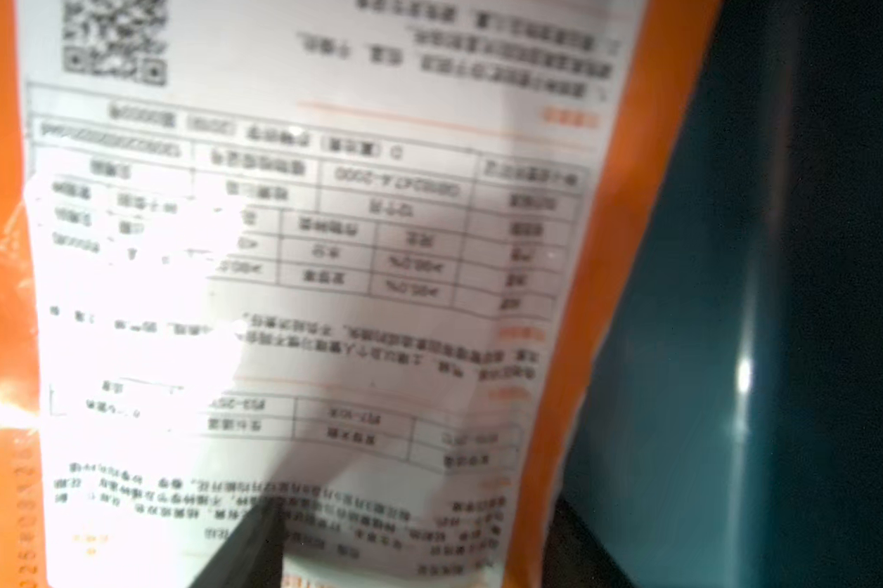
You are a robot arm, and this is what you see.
fingers to the white label at x=318, y=212 forward along the gripper's pointing direction: 0.005 m
L/R of the white label at x=318, y=212 w.r.t. gripper: Left
Wrist image vertical direction from the gripper's centerline for the white label at x=318, y=212: Up
